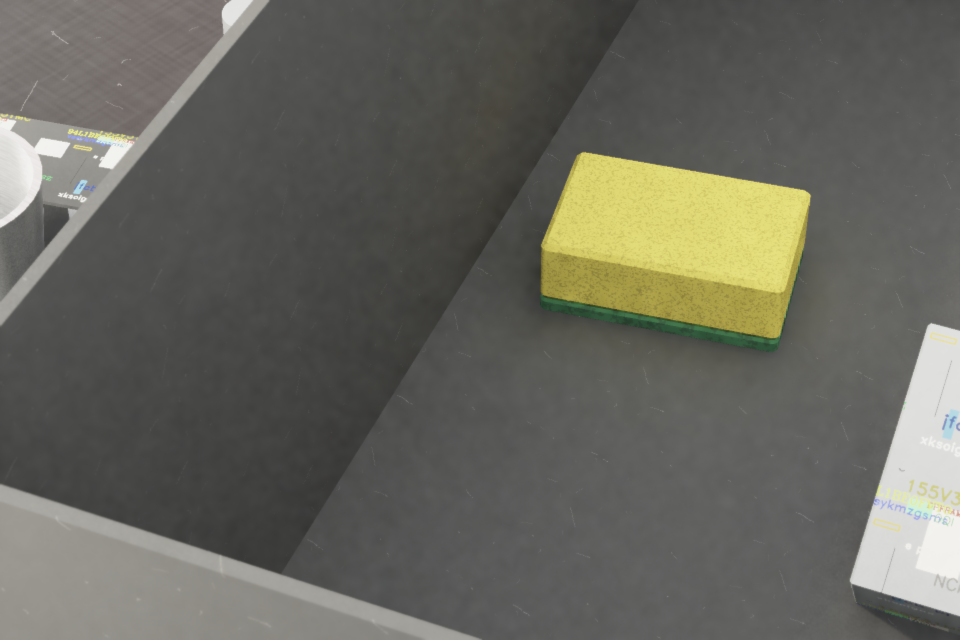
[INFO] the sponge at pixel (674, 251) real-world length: 3.7 inches
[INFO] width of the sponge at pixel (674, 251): 2.5 inches
